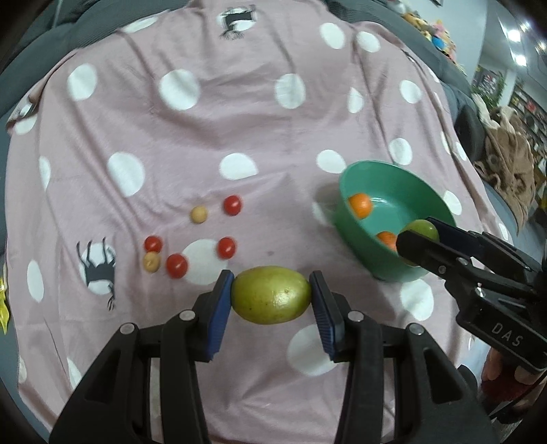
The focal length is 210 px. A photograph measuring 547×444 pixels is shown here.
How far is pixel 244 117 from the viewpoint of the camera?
1.075ft

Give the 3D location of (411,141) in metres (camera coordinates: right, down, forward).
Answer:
(0.348, -0.206, 0.419)

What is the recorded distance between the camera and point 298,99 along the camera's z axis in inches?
13.83

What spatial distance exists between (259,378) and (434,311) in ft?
0.846

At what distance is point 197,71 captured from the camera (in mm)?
247

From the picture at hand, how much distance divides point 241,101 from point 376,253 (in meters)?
0.308

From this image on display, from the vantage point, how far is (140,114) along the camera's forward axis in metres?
0.251

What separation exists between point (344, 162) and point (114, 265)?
47.5 centimetres

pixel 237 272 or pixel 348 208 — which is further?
pixel 237 272

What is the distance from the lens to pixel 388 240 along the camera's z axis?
0.258 m

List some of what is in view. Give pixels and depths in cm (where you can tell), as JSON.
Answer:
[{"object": "brown blanket", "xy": [509, 161]}, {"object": "pink polka-dot cloth", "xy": [205, 137], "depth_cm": 32.0}, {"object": "yellow-green fruit", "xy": [271, 294], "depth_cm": 10.0}]

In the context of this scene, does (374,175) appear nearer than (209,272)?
No

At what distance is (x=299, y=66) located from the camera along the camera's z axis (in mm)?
306

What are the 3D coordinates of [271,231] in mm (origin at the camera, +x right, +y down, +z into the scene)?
(-3, 12, 297)

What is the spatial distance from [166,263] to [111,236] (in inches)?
3.94

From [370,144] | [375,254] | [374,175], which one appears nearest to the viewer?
[375,254]

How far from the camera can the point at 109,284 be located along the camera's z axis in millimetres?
211

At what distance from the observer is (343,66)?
34.3 cm
